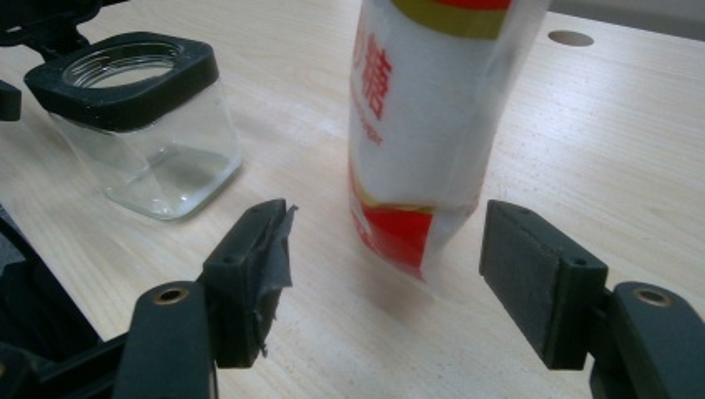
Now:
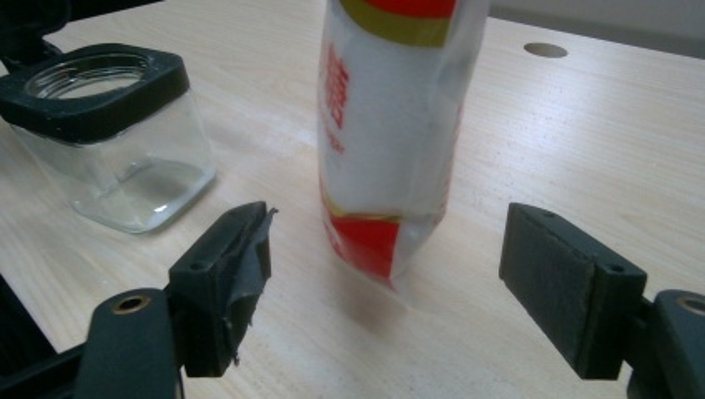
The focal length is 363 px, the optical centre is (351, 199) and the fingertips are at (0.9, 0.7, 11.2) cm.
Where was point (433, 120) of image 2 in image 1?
[478, 113]
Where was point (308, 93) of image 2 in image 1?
[330, 82]
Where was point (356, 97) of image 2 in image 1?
[399, 88]
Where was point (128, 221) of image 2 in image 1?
[158, 208]
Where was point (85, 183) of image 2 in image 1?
[117, 170]
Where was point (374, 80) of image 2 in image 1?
[419, 72]
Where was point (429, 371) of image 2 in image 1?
[458, 360]
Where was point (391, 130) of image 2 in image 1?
[433, 122]
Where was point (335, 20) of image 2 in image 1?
[376, 11]
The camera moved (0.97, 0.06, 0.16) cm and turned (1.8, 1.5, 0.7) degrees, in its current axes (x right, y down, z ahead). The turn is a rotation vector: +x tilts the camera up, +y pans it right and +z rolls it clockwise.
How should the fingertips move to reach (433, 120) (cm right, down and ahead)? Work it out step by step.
Same point in image 1: (478, 113)
Lens distortion: small
With the camera's turn undone = (478, 113) rotated by (-1.8, -1.5, -0.7) degrees = (466, 124)
Shift in x = 466 - 433 = 33 px
Pixels from centre = 466 - 351 = 115 px
Depth = (focal length * move right - pixels from centre * move ahead) / shift = (363 * 0.97 - 115 * 0.16) / 33 = (352.11 - 18.4) / 33 = 333.71 / 33 = 10.1 cm
Right of the camera = (x - centre x) * depth / focal length = (433 - 351) * 10.1 / 363 = 2.3 cm
Down from the camera = (y - centre y) * depth / focal length = (120 - 199) * 10.1 / 363 = -2.2 cm
From the fingertips = (right, down, depth) - fingertips = (2.3, -2.2, 10.1) - (0.9, 0.7, 11.2) = (1.4, -2.9, -1.1) cm
Would the fingertips close on that exact spot? no
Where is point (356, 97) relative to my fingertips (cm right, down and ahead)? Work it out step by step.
Same point in image 1: (399, 88)
Lens distortion: small
With the camera's turn undone = (399, 88) rotated by (-1.8, -1.5, -0.7) degrees = (388, 100)
Shift in x = 388 - 356 = 32 px
Pixels from centre = 388 - 351 = 37 px
Depth = (focal length * move right - pixels from centre * move ahead) / shift = (363 * 0.97 - 37 * 0.16) / 32 = (352.11 - 5.92) / 32 = 346.19 / 32 = 10.8 cm
Right of the camera = (x - centre x) * depth / focal length = (356 - 351) * 10.8 / 363 = 0.1 cm
Down from the camera = (y - centre y) * depth / focal length = (97 - 199) * 10.8 / 363 = -3.0 cm
From the fingertips = (right, down, depth) - fingertips = (0.1, -3.0, 10.8) - (0.9, 0.7, 11.2) = (-0.8, -3.7, -0.4) cm
Would the fingertips close on that exact spot? no
